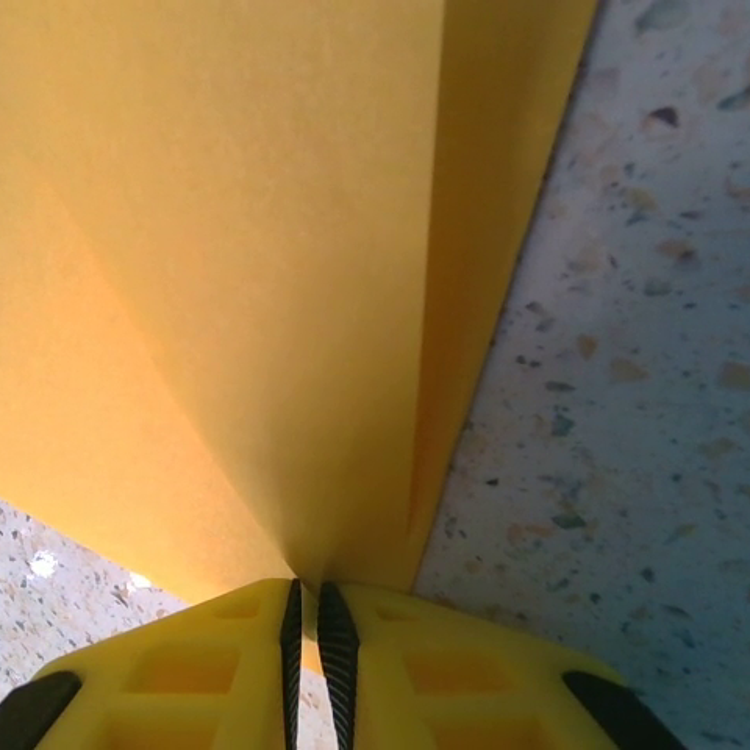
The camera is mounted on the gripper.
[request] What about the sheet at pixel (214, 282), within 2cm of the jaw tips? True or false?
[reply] False.
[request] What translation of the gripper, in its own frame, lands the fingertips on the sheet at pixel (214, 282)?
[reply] Left 1.4cm, then up 4.8cm, then forward 1.0cm.
